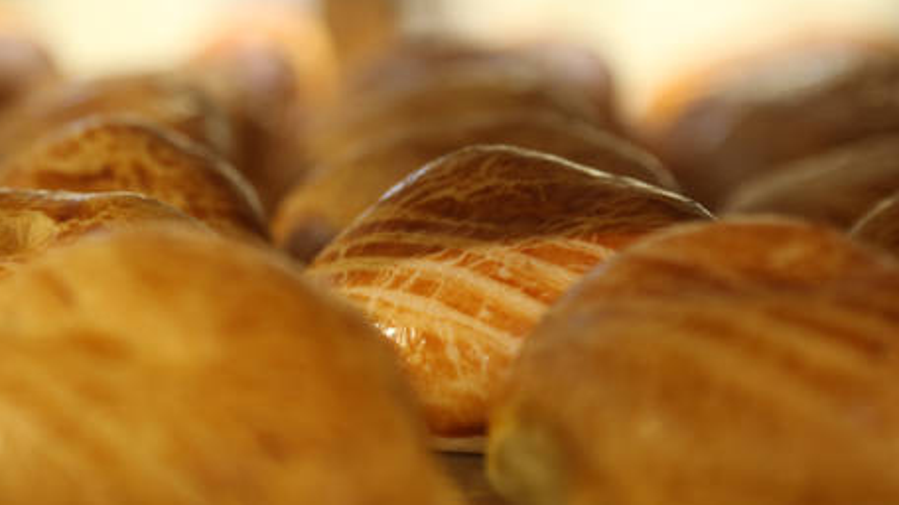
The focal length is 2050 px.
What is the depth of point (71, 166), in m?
0.549
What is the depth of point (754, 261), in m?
0.418
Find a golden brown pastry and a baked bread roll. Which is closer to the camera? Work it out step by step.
Golden brown pastry: at (484, 261), depth ≈ 47.3 cm
Baked bread roll: at (430, 143), depth ≈ 61.9 cm
Compare the depths: 47.3 < 61.9
Closer: golden brown pastry
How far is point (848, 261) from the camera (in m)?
0.415
